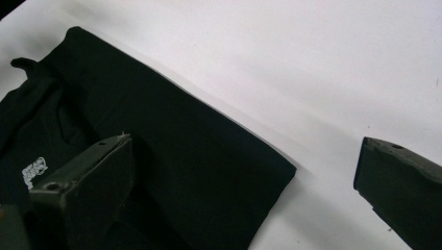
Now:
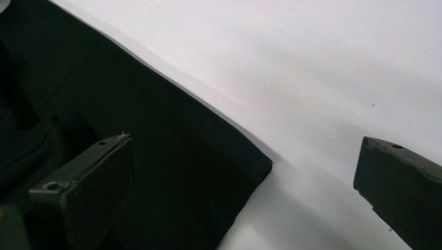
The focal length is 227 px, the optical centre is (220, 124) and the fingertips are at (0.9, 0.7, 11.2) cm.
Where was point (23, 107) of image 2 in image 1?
[85, 126]
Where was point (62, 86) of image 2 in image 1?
[117, 109]
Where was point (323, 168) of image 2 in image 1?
[334, 174]
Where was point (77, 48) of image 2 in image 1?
[129, 78]
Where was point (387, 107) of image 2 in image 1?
[379, 129]
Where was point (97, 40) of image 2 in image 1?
[145, 71]
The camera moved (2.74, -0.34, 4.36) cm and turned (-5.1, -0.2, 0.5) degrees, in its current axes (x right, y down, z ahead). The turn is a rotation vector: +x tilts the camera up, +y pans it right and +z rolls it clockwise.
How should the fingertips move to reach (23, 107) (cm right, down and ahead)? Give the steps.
Match in image 1: (85, 126)
Lens distortion: small
Without the rotation = (85, 126) rotated by (5.1, 0.2, -0.5) degrees = (86, 107)
Shift in x = 86 − 23 = 63 px
Pixels from centre = 86 − 220 = -134 px
Depth = (focal length × move right − pixels from centre × move ahead) ÷ shift = (227 × 2.74 − (-134) × 4.36) ÷ 63 = (621.98 − (-584.24)) ÷ 63 = 1206.22 ÷ 63 = 19.1 cm
Right of the camera ≈ -16.7 cm
Down from the camera ≈ -1.5 cm
Offset = (right, down, depth) − fingertips = (-16.7, -1.5, 19.1) − (0.9, 0.7, 11.2) = (-17.6, -2.2, 7.9) cm
Between the fingers? no
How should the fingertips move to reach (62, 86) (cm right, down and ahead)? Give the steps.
Match in image 1: (117, 109)
Lens distortion: small
Without the rotation = (117, 109) rotated by (5.1, 0.2, -0.5) degrees = (117, 89)
Shift in x = 117 − 62 = 55 px
Pixels from centre = 117 − 220 = -103 px
Depth = (focal length × move right − pixels from centre × move ahead) ÷ shift = (227 × 2.74 − (-103) × 4.36) ÷ 55 = (621.98 − (-449.08)) ÷ 55 = 1071.06 ÷ 55 = 19.5 cm
Right of the camera ≈ -13.8 cm
Down from the camera ≈ -3.3 cm
Offset = (right, down, depth) − fingertips = (-13.8, -3.3, 19.5) − (0.9, 0.7, 11.2) = (-14.7, -4.0, 8.3) cm
Between the fingers? no
